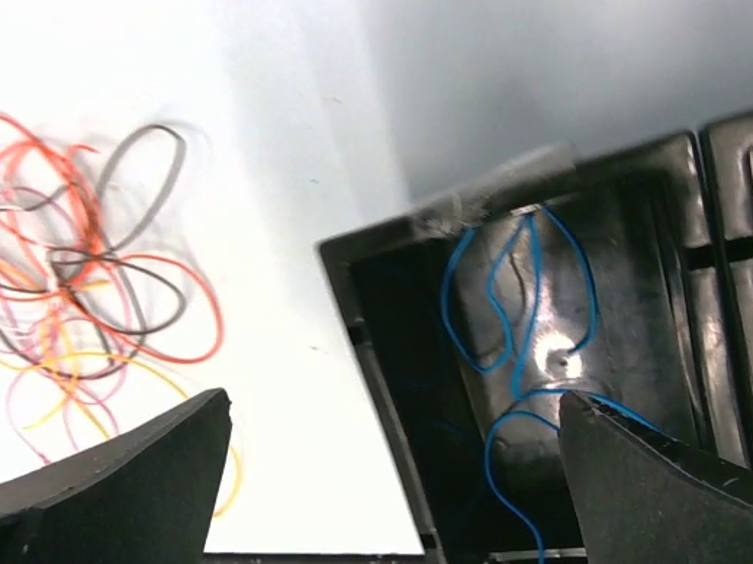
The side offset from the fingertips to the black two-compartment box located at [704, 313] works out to 8.8 cm right.
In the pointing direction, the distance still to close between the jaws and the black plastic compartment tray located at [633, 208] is 10.1 cm.
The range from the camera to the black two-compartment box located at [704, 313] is 15.9 cm.
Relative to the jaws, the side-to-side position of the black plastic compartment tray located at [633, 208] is 9.6 cm right.
